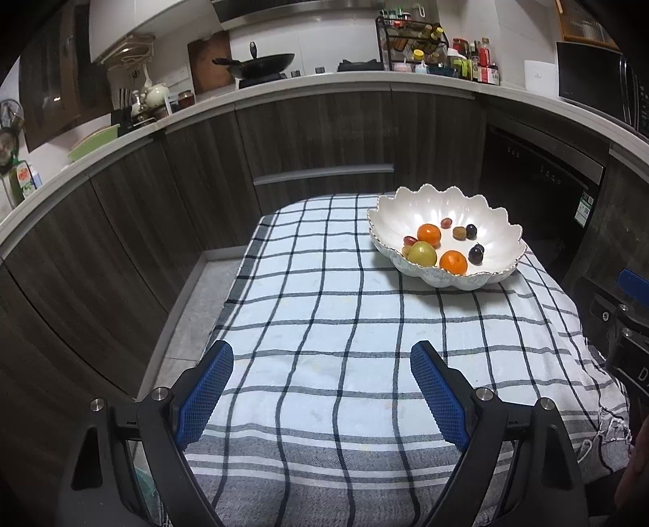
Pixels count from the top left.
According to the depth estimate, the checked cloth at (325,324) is 336 millimeters from the camera.
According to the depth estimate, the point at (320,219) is 540 millimeters from the camera.
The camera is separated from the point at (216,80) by 1038 millimeters.
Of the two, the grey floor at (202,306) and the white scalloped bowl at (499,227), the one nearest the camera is the white scalloped bowl.
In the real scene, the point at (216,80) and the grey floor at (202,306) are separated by 1299 millimeters, point to point.
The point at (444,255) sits 351 millimeters from the camera.
